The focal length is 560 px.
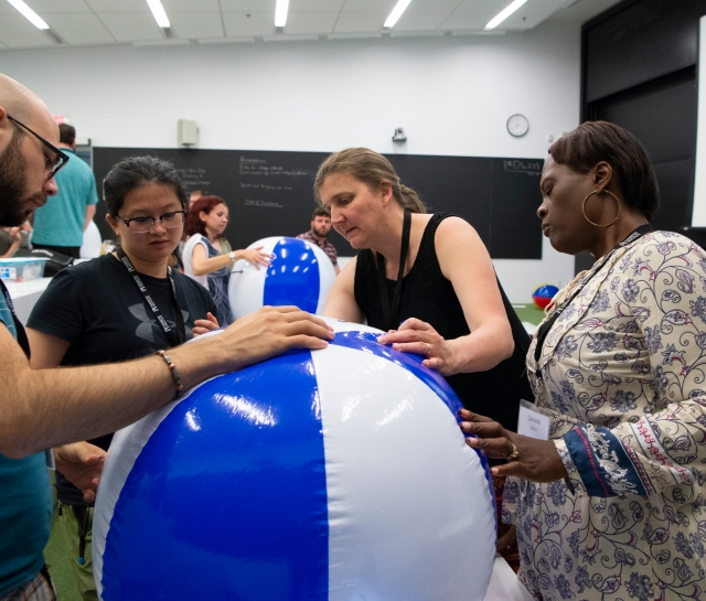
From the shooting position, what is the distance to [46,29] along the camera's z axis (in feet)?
24.0

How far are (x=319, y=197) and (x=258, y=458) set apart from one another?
1.22 m

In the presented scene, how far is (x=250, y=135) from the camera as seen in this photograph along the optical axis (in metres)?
8.58

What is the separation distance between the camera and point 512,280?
924 centimetres

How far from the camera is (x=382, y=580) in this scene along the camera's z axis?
79 centimetres

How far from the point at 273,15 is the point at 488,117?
12.2 ft

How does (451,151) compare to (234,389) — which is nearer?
(234,389)

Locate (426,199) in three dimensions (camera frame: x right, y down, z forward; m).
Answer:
(1.18, -1.63, 8.96)

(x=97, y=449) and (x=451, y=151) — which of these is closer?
(x=97, y=449)

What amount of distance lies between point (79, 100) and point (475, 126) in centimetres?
605

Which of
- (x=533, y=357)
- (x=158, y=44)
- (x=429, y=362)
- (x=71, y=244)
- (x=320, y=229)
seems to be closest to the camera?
(x=429, y=362)

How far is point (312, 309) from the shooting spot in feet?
12.4

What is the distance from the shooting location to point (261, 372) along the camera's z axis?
886mm

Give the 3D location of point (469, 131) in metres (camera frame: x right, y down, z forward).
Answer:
(1.87, -2.72, 8.98)

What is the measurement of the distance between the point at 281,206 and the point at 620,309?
7986mm

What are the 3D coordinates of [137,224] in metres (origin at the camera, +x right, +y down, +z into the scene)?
(-0.59, -0.21, 1.53)

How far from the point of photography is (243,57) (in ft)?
27.8

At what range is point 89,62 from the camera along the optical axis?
820 centimetres

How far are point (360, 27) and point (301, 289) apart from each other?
5.69m

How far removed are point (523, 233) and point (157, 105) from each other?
19.9ft

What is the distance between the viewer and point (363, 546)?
772mm

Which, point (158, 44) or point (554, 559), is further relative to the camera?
point (158, 44)

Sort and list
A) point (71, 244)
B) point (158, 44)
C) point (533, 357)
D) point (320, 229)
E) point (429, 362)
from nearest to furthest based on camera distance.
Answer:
point (429, 362) → point (533, 357) → point (71, 244) → point (320, 229) → point (158, 44)
